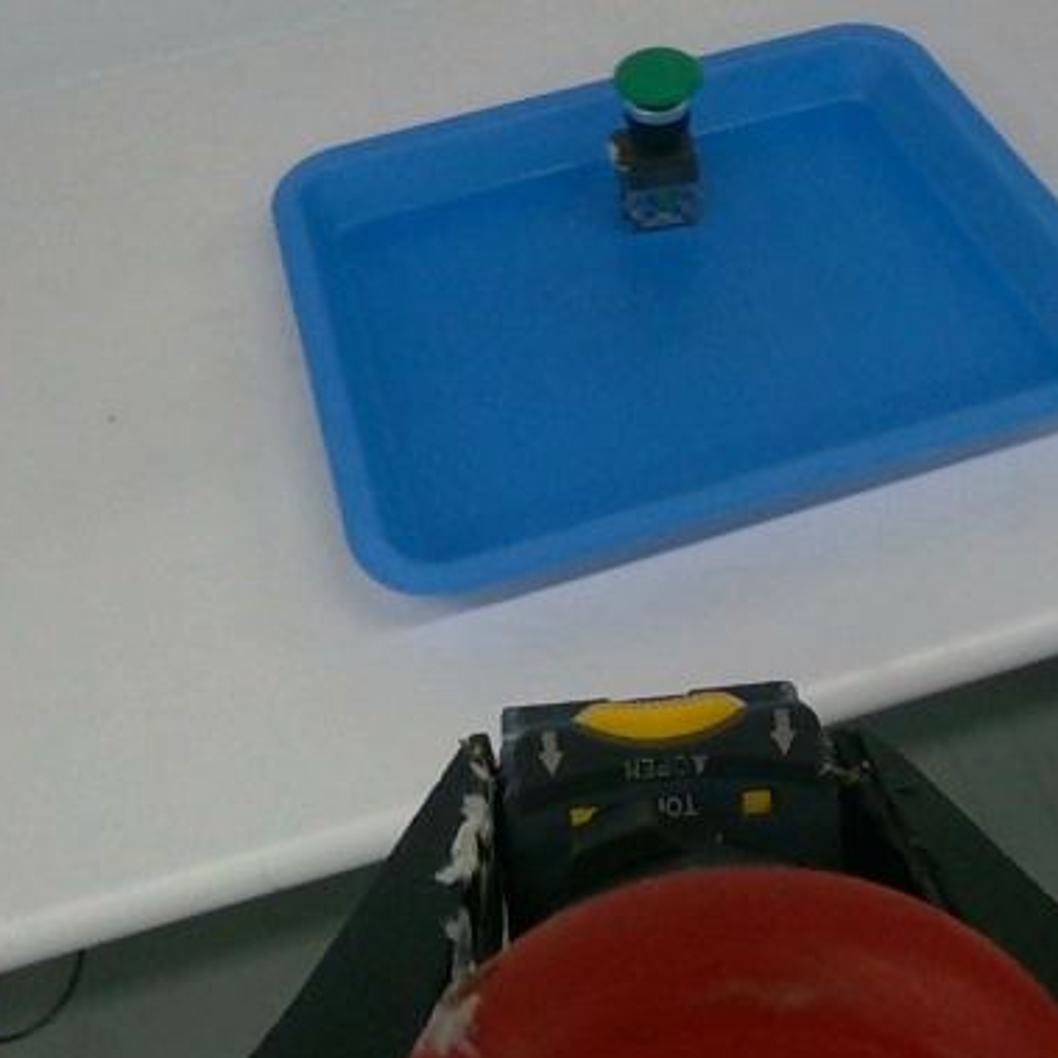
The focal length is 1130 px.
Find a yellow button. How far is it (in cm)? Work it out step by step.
Location: (679, 716)
Endpoints: (585, 726), (735, 712)
Size in pixels = sqrt((735 - 585)**2 + (726 - 712)**2) = 151 px
Physical size ~ 1.3 cm
Depth = focal length * physical size / size in pixels = 1130 * 1.3 / 151 = 9.7 cm
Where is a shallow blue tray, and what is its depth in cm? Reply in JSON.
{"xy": [562, 392], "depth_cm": 48.0}
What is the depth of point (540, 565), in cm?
40.3
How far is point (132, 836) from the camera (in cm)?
38.6
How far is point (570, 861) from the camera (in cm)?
8.5
